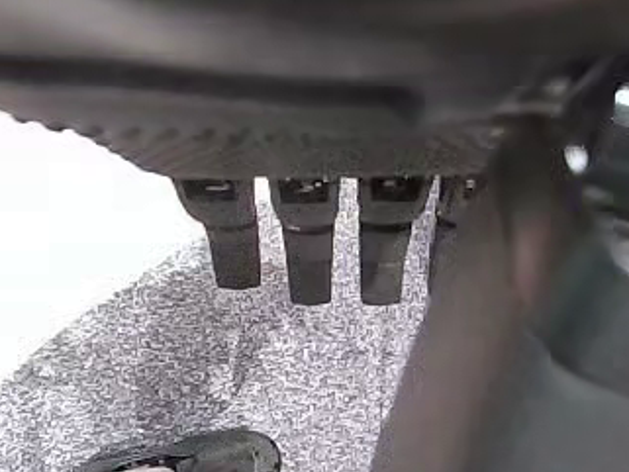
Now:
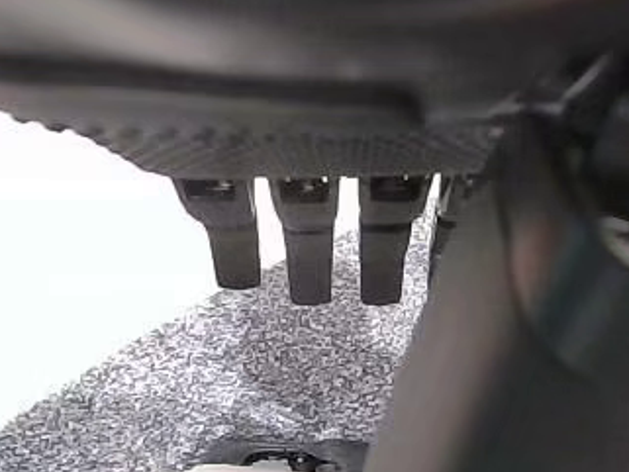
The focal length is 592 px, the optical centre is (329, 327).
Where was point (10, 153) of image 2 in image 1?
out of view
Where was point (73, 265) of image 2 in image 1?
out of view
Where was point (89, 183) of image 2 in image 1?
out of view
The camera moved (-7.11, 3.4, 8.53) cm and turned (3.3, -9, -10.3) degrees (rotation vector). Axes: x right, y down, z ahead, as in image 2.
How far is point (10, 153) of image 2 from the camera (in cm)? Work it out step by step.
Same point in image 1: out of view, so can't triangulate
Depth by eye: about 51.6 cm
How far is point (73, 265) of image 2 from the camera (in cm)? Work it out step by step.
Same point in image 1: out of view, so can't triangulate
Depth by eye: about 50.6 cm
